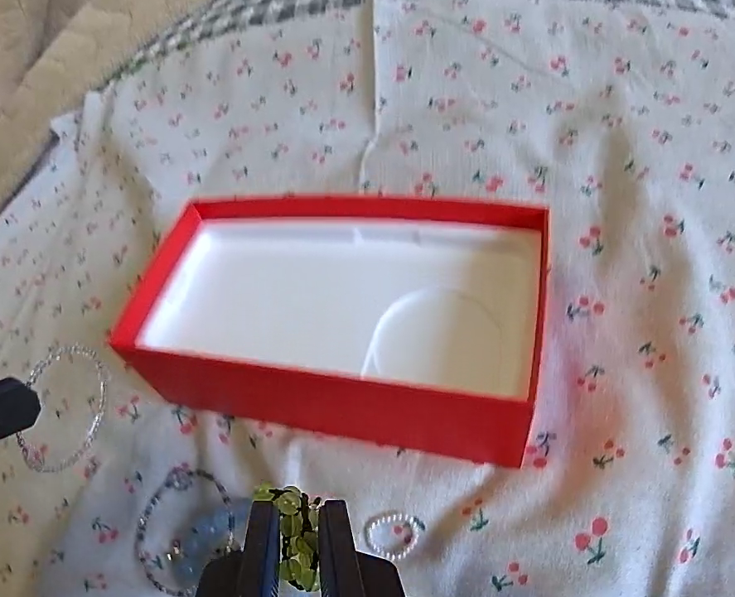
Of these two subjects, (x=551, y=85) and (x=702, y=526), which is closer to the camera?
(x=702, y=526)

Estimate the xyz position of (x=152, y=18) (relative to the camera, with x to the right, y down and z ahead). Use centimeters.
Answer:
(-23.0, -33.6, 49.0)

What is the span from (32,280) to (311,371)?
35.4 cm

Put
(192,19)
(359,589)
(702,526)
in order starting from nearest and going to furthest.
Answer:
(359,589) → (702,526) → (192,19)

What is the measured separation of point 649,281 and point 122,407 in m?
0.28

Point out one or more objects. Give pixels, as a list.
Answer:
- small pearl ring (392, 533)
- dark bead strand (175, 525)
- green bead bracelet (295, 541)

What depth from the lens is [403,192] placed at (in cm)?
29.5

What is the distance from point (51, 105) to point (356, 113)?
0.39 m

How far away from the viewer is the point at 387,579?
0.268ft

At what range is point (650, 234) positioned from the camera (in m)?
0.23

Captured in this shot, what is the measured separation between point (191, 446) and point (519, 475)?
155mm

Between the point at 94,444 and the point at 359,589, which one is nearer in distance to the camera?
the point at 359,589

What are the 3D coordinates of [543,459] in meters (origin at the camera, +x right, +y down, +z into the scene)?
(0.073, 0.062, 0.193)

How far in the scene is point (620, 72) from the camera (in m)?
0.30

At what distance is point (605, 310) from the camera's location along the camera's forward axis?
8.82 inches

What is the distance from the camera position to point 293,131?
0.35m

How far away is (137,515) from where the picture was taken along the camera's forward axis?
0.22m

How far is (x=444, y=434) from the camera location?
0.602ft
